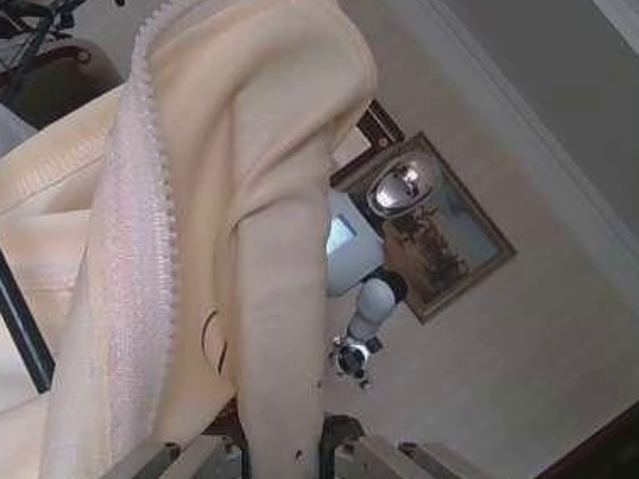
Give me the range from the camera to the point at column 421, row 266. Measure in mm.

3491 mm

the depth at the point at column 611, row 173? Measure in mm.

3362 mm

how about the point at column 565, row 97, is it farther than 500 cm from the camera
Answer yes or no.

No

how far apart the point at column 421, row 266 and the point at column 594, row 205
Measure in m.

0.940 m

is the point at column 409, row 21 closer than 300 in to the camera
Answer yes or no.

Yes

